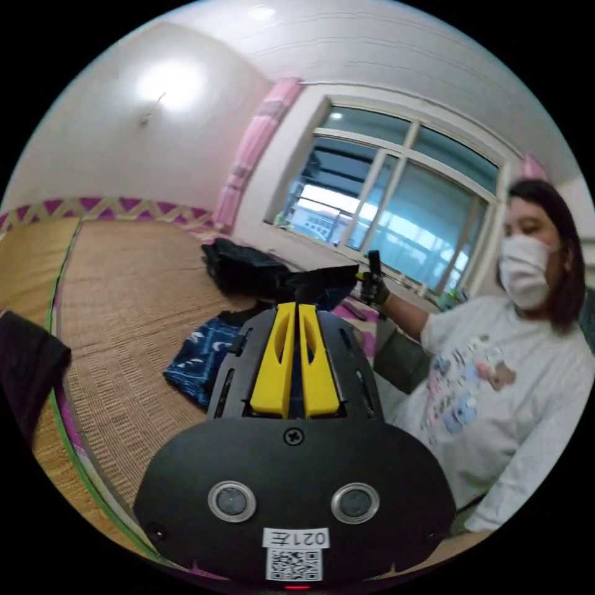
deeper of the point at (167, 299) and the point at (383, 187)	The point at (383, 187)
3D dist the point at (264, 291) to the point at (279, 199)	56.7 in
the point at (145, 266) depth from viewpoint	22.7 in
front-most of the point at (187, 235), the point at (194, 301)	The point at (194, 301)
